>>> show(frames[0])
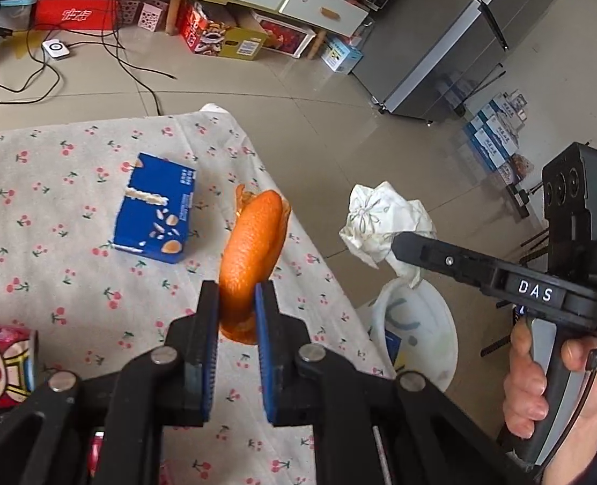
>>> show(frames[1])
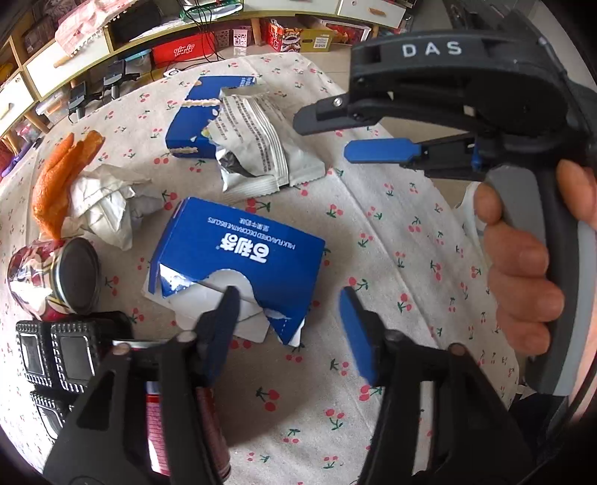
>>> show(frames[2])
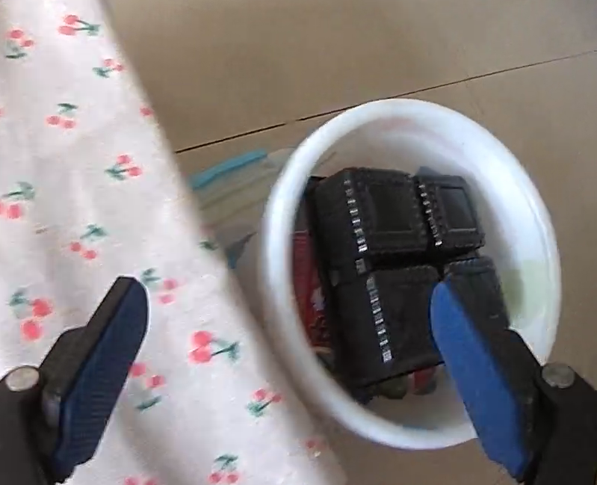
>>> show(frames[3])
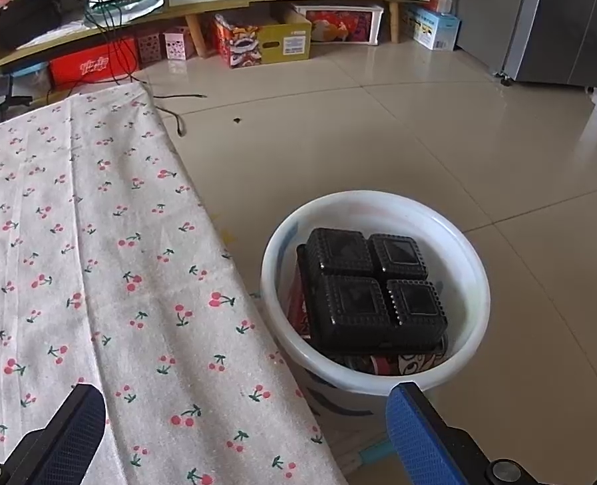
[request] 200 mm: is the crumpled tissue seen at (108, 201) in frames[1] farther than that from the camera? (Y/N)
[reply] N
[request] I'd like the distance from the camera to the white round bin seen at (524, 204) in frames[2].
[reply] Close to 268 mm.
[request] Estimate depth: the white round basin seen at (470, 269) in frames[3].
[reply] Depth: 335 mm.
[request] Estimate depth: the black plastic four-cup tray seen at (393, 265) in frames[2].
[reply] Close to 228 mm.
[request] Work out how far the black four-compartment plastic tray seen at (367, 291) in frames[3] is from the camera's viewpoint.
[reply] 312 mm.
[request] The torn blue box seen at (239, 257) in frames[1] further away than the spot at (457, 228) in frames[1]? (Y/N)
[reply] N
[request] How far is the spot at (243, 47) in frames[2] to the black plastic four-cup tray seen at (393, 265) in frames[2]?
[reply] My estimate is 466 mm.
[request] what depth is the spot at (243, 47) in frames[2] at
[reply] The spot at (243, 47) in frames[2] sits about 583 mm away.
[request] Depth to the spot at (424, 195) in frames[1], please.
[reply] Roughly 193 mm.
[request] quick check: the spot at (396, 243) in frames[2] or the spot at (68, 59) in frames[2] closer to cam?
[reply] The spot at (68, 59) in frames[2] is closer to the camera.
